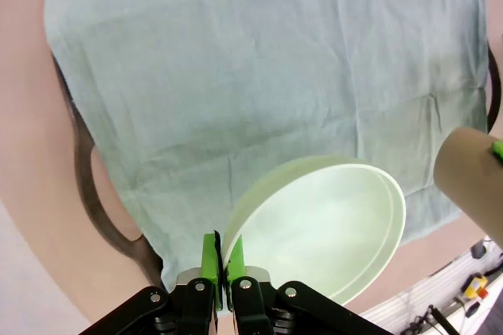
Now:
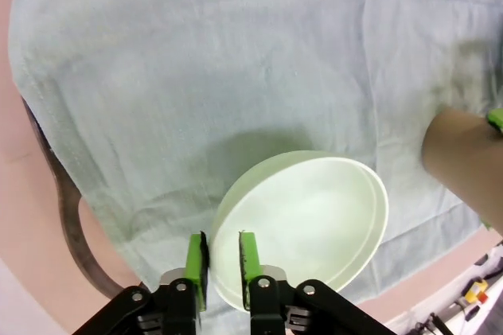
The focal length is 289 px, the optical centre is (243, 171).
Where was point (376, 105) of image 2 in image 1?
[354, 74]
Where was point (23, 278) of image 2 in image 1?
[31, 236]
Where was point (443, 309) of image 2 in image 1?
[443, 308]
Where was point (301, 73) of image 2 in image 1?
[285, 44]
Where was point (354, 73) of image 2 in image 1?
[332, 45]
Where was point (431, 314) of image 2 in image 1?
[430, 306]
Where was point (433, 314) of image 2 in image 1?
[432, 306]
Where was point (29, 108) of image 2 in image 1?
[57, 65]
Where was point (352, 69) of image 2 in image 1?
[331, 42]
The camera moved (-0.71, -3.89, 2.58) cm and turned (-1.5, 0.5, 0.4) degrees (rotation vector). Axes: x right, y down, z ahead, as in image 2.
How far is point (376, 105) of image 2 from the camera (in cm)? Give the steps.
Same point in image 1: (354, 74)
Lens distortion: too large to triangulate
Depth by eye ≈ 19.1 cm
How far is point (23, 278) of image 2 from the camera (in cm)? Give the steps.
Same point in image 1: (31, 236)
Lens distortion: too large to triangulate
Depth by eye ≈ 19.4 cm
